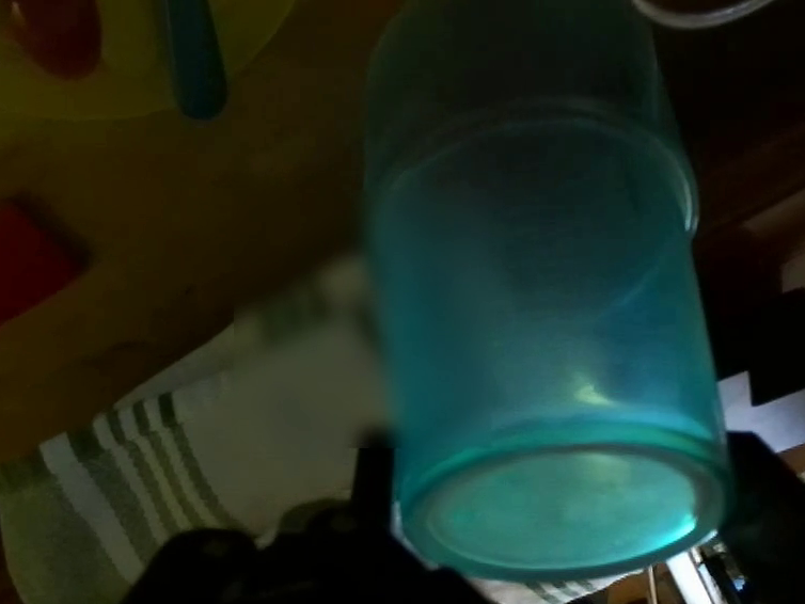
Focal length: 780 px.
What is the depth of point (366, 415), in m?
0.308
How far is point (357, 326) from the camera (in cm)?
30.6
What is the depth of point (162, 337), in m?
0.458
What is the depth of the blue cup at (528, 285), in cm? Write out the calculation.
Physical size ~ 6.4 cm
Opposite edges: (381, 303), (692, 266)
Size in pixels = sqrt((692 - 381)**2 + (303 - 266)**2) = 313 px
Depth = focal length * physical size / size in pixels = 780 * 6.4 / 313 = 15.9 cm
